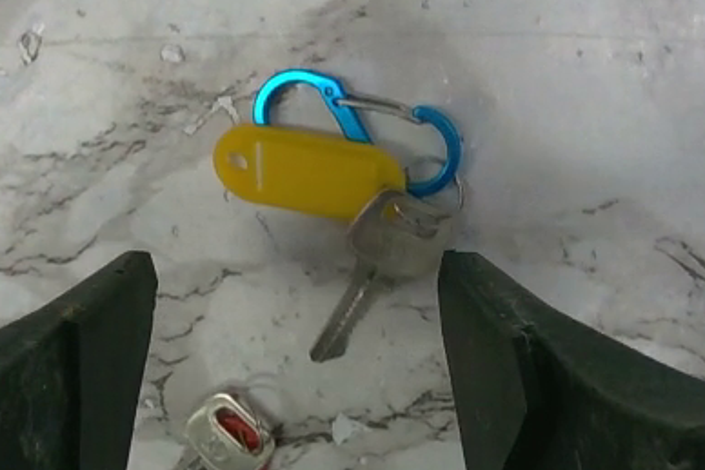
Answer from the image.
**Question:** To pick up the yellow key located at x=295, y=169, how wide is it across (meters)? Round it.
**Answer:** I'd estimate 0.02 meters.

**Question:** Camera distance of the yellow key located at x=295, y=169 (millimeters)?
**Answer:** Roughly 176 millimeters.

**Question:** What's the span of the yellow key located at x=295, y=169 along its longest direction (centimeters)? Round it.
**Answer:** Around 5 centimeters long.

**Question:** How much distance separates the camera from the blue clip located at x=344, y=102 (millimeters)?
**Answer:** Somewhere near 176 millimeters.

